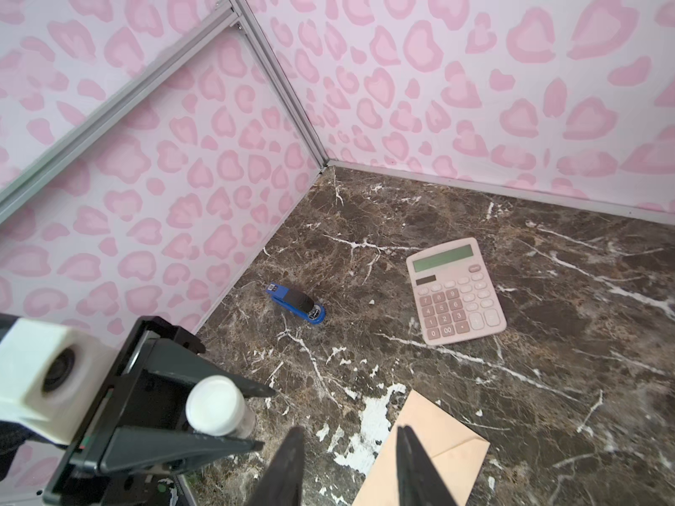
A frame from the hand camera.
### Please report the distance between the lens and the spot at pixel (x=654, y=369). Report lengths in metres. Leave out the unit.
0.311

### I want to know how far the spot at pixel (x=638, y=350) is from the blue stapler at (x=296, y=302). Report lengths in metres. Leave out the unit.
0.483

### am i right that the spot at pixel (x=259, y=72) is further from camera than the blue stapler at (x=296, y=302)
Yes.

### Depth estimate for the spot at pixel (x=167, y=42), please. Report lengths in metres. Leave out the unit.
0.578

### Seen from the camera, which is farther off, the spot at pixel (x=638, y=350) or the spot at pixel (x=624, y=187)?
spot at pixel (x=624, y=187)

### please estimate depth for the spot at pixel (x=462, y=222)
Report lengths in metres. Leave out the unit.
0.531

